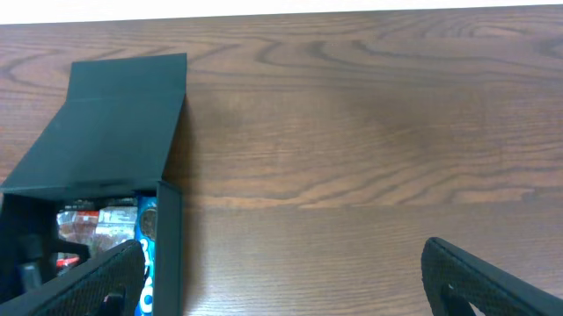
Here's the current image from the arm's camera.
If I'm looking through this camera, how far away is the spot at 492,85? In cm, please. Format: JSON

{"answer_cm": 46.7}

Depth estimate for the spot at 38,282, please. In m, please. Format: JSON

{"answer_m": 0.237}

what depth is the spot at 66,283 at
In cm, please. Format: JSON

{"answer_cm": 6.9}

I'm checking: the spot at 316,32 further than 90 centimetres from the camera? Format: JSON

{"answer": false}

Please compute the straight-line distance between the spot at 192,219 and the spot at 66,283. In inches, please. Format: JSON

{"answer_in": 14.1}

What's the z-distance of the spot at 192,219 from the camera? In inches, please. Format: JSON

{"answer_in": 16.3}

